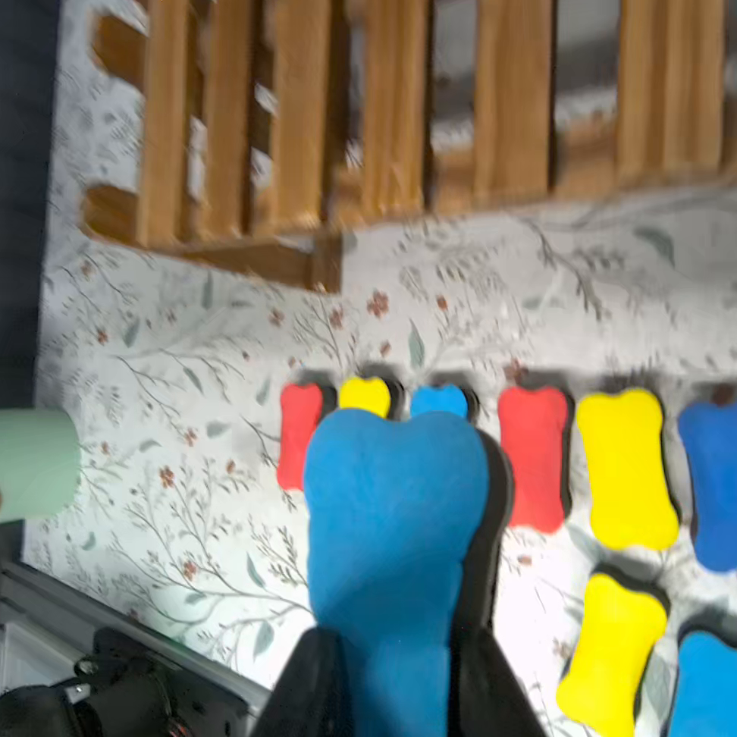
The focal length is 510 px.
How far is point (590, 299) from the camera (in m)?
0.28
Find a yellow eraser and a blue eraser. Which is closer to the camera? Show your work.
Yellow eraser: at (619, 422), depth ≈ 25.1 cm
Blue eraser: at (726, 700), depth ≈ 22.5 cm
Compare the depths: 22.5 < 25.1
Closer to the camera: blue eraser
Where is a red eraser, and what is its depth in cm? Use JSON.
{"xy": [534, 409], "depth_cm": 27.3}
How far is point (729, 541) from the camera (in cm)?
22.5
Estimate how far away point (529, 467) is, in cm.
27.2
